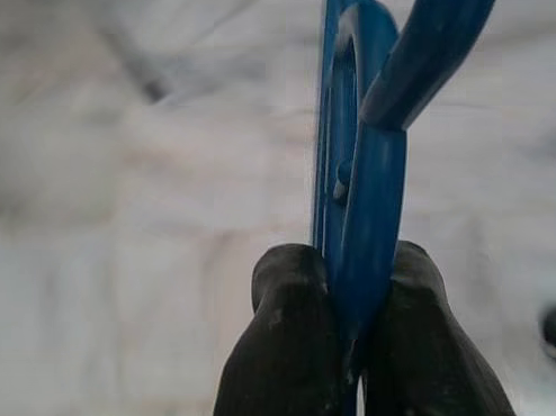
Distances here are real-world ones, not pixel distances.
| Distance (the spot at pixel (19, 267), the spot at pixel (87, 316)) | 16.2 cm |
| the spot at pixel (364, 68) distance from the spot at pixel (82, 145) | 88.0 cm |
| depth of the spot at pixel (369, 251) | 6.9 cm |
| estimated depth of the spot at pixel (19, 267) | 80.3 cm |
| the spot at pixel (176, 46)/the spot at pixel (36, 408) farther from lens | the spot at pixel (176, 46) |
